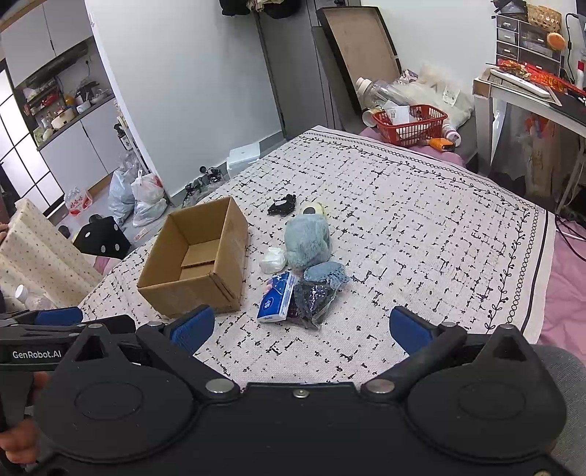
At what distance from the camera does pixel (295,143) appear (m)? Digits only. 0.793
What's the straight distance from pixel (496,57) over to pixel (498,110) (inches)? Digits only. 10.1
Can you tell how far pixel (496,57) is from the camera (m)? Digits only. 0.523
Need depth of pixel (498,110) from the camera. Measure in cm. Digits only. 72.7
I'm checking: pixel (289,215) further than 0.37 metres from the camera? yes
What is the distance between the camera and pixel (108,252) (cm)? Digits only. 116.4
